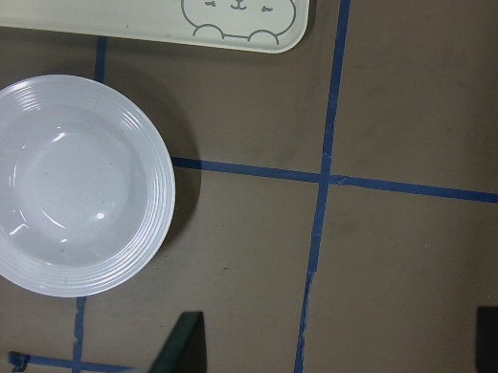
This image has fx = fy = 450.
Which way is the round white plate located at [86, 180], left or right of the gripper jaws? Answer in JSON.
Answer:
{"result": "left"}
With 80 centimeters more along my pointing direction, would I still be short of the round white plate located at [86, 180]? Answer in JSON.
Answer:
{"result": false}
